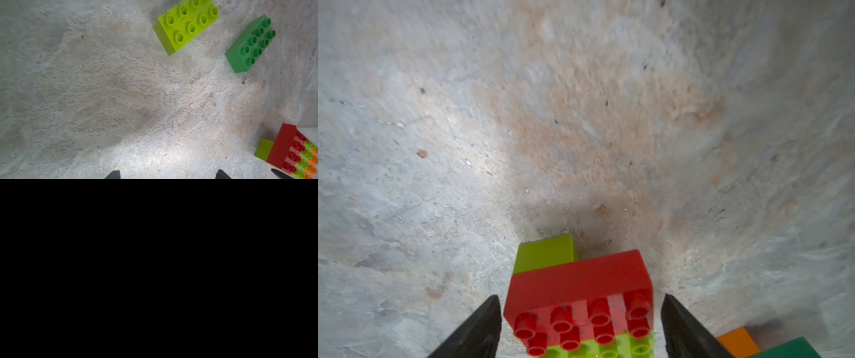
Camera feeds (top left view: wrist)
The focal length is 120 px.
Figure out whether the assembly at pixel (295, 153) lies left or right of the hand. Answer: right
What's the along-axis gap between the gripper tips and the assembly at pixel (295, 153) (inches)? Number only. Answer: 2.4
